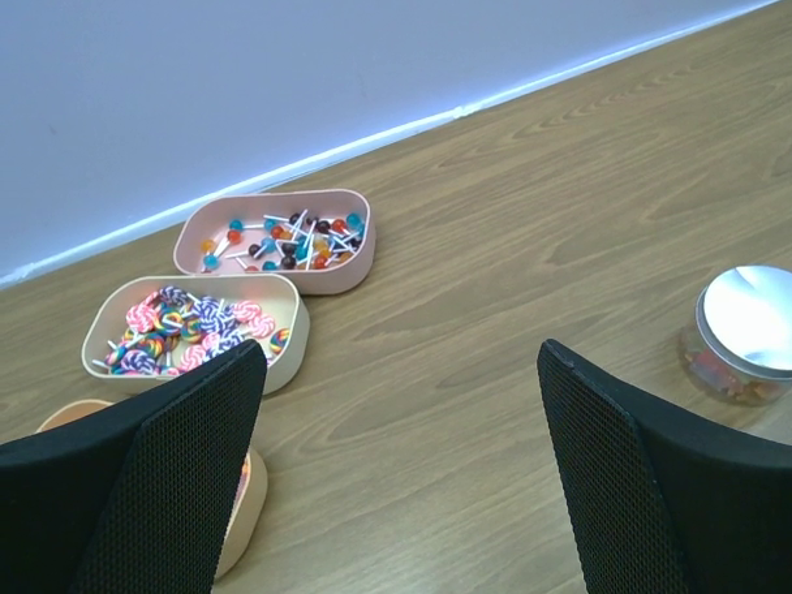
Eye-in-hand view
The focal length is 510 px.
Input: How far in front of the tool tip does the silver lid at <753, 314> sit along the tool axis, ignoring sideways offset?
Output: 4.9 inches from the fingertips.
